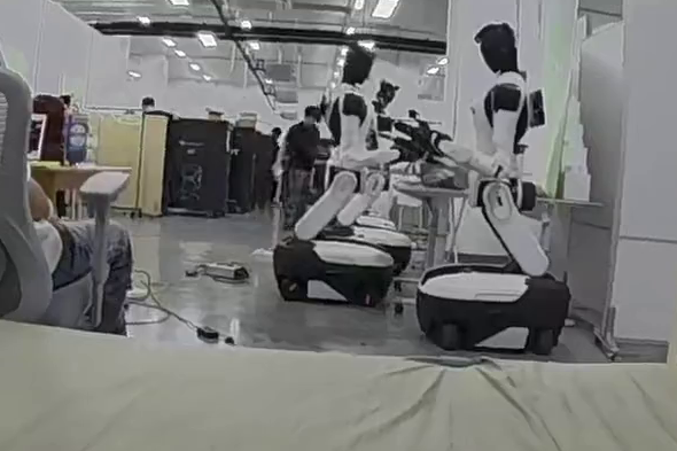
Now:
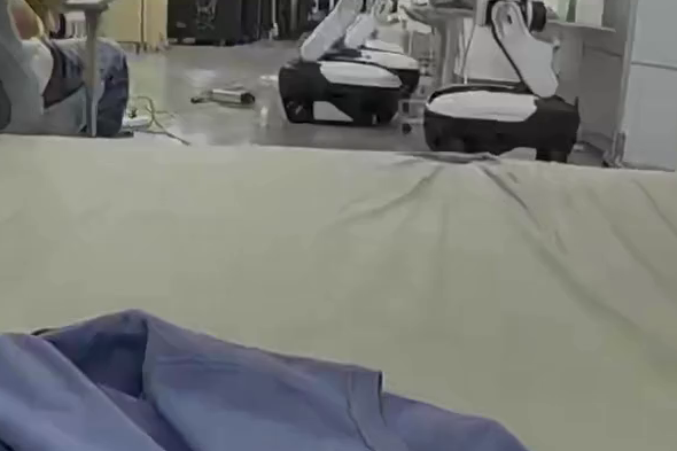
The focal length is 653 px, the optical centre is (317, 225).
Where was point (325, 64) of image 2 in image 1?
[319, 243]
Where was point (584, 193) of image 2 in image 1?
[581, 395]
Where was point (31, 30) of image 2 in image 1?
[42, 212]
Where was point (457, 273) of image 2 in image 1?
out of view
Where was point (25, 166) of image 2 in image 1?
[39, 367]
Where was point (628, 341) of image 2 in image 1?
out of view
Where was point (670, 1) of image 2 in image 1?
[655, 174]
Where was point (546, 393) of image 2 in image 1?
out of view
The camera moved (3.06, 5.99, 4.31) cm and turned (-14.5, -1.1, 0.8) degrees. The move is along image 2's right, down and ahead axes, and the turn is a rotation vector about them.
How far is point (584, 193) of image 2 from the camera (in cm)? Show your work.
Same point in image 1: (581, 395)
Lens distortion: too large to triangulate
Depth ≈ 86.1 cm
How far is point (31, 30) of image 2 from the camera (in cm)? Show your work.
Same point in image 1: (42, 212)
Lens distortion: too large to triangulate
Depth ≈ 130.0 cm
